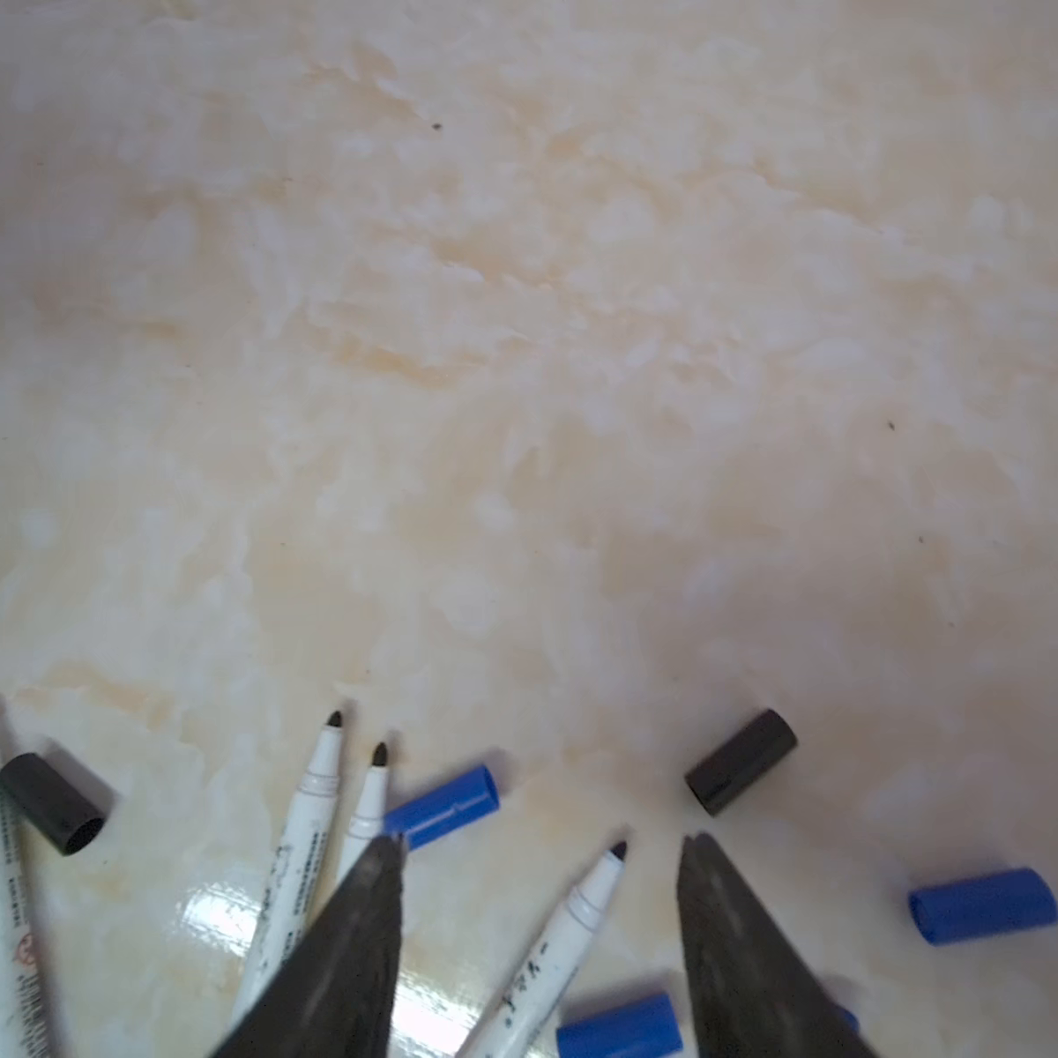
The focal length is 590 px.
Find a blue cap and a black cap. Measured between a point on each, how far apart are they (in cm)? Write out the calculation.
Blue cap: pixel (1002, 901), depth: about 16.6 cm
Black cap: pixel (762, 743), depth: about 18.0 cm
Difference across the image: about 7.2 cm
Depth difference = 18.0 - 16.6 = 1.4 cm
Total distance = sqrt(difference across the image^2 + depth difference^2) = sqrt(7.2^2 + 1.4^2) = 7.3 cm
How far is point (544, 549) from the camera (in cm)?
20.9
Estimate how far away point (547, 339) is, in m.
0.228
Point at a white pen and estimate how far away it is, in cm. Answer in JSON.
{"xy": [526, 1016], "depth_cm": 17.0}
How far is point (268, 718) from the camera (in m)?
0.202
